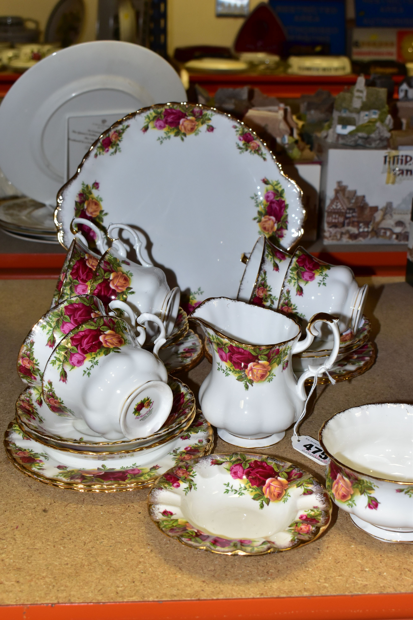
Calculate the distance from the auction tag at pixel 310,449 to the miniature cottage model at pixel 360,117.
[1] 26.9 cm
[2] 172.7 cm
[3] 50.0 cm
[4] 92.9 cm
3
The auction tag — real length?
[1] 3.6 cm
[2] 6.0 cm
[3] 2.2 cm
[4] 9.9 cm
1
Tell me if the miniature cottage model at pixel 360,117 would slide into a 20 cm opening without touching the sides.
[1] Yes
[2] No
1
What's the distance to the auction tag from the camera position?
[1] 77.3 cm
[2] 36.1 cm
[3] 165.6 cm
1
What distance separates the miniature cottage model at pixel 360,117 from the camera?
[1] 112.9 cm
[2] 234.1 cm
1
